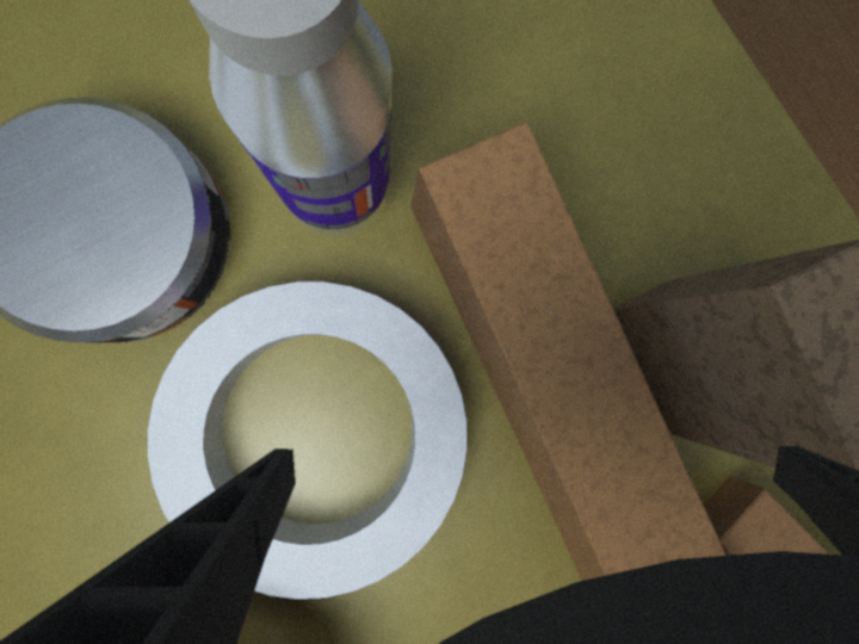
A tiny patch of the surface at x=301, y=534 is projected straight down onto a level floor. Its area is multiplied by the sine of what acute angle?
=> 0 deg
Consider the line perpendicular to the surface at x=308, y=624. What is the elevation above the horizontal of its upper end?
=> 4 deg
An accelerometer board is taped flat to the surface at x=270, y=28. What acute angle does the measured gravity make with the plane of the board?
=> 90 deg
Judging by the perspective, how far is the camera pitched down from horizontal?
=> 85 deg
